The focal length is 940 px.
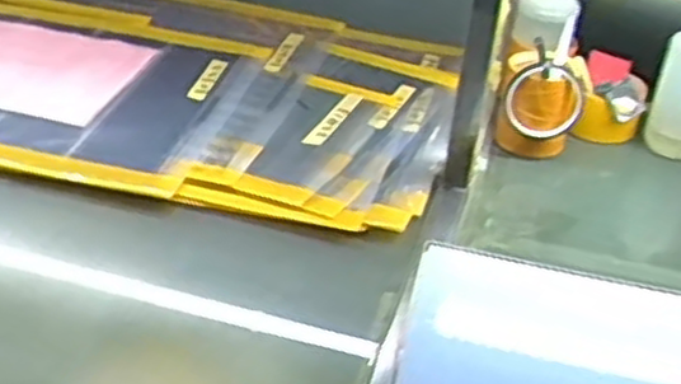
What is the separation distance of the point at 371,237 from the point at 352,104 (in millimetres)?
270

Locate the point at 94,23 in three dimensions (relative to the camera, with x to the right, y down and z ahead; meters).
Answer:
(-0.338, -0.231, 1.300)

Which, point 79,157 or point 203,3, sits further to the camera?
point 203,3

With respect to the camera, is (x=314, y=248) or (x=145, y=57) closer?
(x=314, y=248)

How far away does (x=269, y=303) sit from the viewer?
3.913ft

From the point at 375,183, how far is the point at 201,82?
0.949ft

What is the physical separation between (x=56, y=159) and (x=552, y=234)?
547 millimetres

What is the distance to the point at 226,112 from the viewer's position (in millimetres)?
1130

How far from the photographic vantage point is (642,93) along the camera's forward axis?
1.175 metres

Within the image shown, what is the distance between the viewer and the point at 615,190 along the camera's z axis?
3.670 feet

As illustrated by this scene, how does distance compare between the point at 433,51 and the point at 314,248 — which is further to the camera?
the point at 433,51

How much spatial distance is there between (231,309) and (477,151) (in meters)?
0.387

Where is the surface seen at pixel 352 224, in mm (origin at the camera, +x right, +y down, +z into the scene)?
(12, 33, 961)

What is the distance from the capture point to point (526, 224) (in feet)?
3.436

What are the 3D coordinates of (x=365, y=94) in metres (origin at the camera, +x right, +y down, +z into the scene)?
(0.032, -0.125, 1.203)

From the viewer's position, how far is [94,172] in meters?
0.997

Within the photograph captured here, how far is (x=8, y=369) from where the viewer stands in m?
0.766

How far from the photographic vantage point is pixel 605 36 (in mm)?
1178

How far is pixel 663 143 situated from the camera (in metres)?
1.156

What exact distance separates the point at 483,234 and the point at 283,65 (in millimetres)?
416

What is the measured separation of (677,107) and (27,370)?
79.5 centimetres

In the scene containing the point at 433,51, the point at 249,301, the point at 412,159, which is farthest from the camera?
the point at 433,51

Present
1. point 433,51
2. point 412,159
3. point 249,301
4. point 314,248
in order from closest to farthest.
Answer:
point 314,248 < point 412,159 < point 249,301 < point 433,51
